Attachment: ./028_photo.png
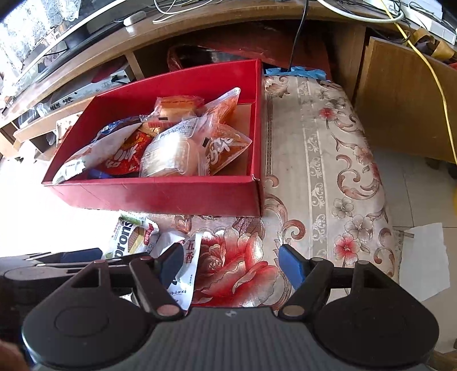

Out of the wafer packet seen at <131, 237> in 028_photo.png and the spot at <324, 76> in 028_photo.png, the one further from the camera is the spot at <324, 76> in 028_photo.png.
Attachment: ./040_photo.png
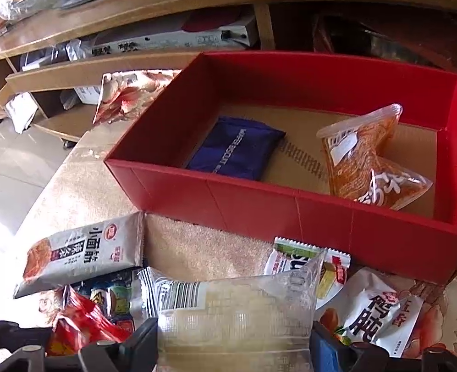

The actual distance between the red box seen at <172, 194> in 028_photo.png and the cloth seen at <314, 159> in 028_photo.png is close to 15.5 centimetres.
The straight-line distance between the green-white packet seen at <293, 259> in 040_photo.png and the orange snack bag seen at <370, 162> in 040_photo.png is 9.3 centimetres.
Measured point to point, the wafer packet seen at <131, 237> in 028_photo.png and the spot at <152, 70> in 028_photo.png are 33.3 centimetres apart.
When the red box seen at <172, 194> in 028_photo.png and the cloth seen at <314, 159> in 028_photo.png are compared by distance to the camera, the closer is the red box.
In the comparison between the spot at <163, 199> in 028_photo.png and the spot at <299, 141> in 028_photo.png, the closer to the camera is the spot at <163, 199> in 028_photo.png.
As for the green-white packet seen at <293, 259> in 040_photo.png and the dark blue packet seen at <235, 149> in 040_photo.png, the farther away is the dark blue packet.
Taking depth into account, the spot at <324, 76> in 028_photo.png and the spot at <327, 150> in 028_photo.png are 18.1 centimetres apart.
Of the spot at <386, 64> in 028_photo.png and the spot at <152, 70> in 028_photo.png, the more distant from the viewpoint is the spot at <152, 70> in 028_photo.png.
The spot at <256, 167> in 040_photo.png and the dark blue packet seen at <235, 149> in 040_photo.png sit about 3.3 centimetres from each other.
